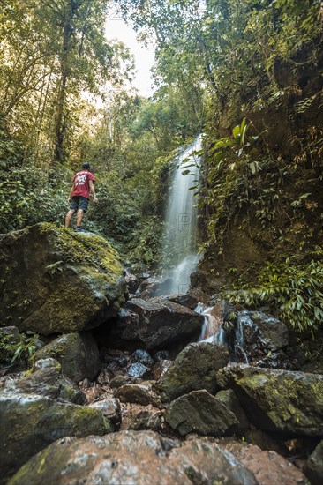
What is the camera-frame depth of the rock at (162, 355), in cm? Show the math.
Opposite edges: (154, 356), (169, 354)
Actual size across the line of sight ≈ 30.7 cm
Size in the image = √((169 − 154)² + (356 − 354)²) = 15 px
Focal length ≈ 250 px
Depth = focal length × actual size ÷ size in the image = 250 × 30.7 ÷ 15 = 511.7 cm
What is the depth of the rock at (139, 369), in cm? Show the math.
Opposite edges: (127, 370), (149, 370)
Actual size across the line of sight ≈ 38.7 cm
Size in the image = 149 − 127 = 22 px
Depth = focal length × actual size ÷ size in the image = 250 × 38.7 ÷ 22 = 439.8 cm
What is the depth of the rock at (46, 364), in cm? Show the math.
Opposite edges: (32, 365), (61, 365)
Actual size across the line of sight ≈ 35.0 cm
Size in the image = 61 − 32 = 29 px
Depth = focal length × actual size ÷ size in the image = 250 × 35.0 ÷ 29 = 301.7 cm
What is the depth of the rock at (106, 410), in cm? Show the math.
Opposite edges: (93, 402), (120, 421)
Actual size across the line of sight ≈ 36.3 cm
Size in the image = √((120 − 93)² + (421 − 402)²) = 33 px
Depth = focal length × actual size ÷ size in the image = 250 × 36.3 ÷ 33 = 275.0 cm
